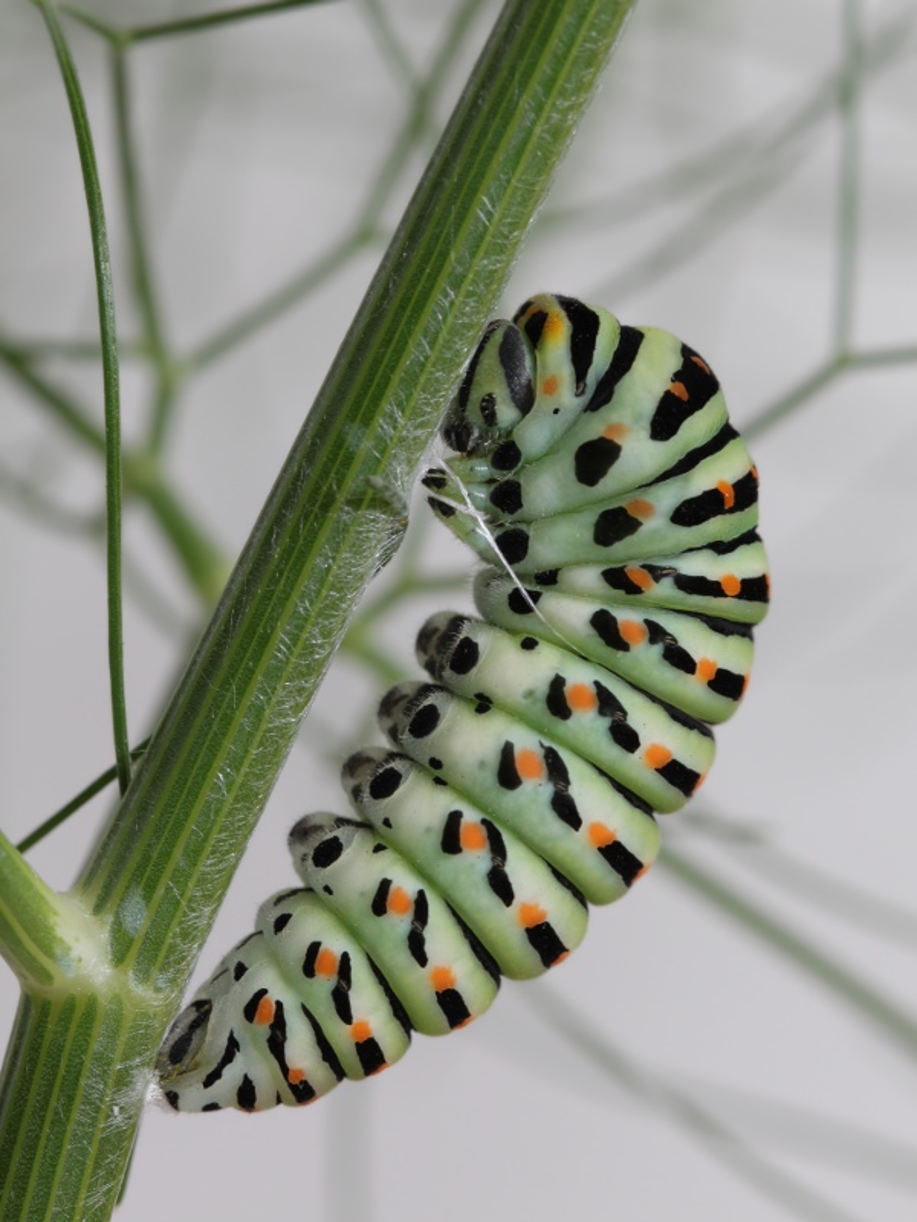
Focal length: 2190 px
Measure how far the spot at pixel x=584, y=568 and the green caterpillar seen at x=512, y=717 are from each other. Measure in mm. 6 millimeters
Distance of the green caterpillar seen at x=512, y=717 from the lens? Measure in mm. 73 millimeters
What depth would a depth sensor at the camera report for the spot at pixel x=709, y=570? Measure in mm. 74 millimeters
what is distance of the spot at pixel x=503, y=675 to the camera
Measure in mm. 73 millimeters
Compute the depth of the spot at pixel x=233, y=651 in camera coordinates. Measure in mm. 62 millimeters
